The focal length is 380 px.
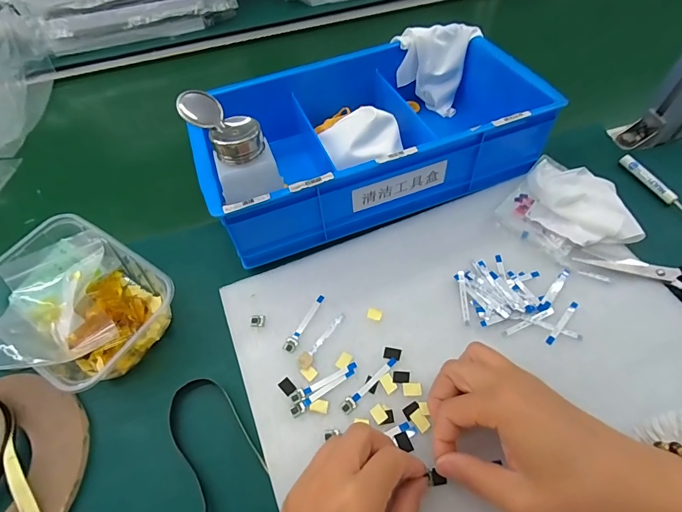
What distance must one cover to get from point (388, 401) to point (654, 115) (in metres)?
0.44

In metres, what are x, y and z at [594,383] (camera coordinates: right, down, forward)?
(0.205, 0.103, 0.307)

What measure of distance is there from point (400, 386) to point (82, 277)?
11.52 inches

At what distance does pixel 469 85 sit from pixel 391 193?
212 mm

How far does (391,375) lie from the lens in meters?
0.32

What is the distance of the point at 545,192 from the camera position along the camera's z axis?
38.6 centimetres

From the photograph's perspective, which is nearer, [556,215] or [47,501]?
[47,501]

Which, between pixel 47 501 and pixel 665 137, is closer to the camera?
pixel 47 501

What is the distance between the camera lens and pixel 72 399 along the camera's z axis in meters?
0.32

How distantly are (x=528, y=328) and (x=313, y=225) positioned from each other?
8.45 inches

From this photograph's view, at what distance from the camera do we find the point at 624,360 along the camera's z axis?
31.6 centimetres

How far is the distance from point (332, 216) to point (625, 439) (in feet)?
0.90

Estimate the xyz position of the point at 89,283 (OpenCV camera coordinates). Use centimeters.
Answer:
(-21.6, 2.4, 32.6)

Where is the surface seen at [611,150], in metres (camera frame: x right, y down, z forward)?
(0.316, -0.124, 0.445)

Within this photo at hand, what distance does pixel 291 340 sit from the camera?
0.34 metres

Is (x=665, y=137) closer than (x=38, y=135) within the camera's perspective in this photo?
Yes

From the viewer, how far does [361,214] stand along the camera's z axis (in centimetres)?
38.8

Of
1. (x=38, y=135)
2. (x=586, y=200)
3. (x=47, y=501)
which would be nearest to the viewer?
(x=47, y=501)

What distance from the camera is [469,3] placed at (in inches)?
27.84

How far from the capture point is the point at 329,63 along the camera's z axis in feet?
1.50

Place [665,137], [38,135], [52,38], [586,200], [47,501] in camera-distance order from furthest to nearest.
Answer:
[38,135], [52,38], [665,137], [586,200], [47,501]

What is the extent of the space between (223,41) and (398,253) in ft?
1.88

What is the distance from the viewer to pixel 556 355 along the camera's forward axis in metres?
0.32
